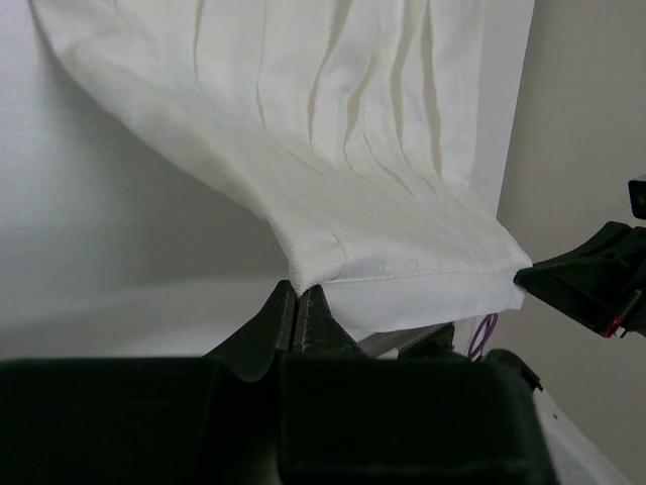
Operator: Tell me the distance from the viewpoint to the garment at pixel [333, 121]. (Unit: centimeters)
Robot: 32.1 cm
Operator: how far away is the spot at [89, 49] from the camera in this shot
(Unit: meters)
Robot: 0.188 m
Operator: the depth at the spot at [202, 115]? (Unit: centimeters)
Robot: 22.3 cm
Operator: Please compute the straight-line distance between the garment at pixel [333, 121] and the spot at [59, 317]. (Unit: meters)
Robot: 0.234 m
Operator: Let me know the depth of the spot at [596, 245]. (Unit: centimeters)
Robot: 37.7 cm
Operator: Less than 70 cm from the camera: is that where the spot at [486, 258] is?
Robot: yes
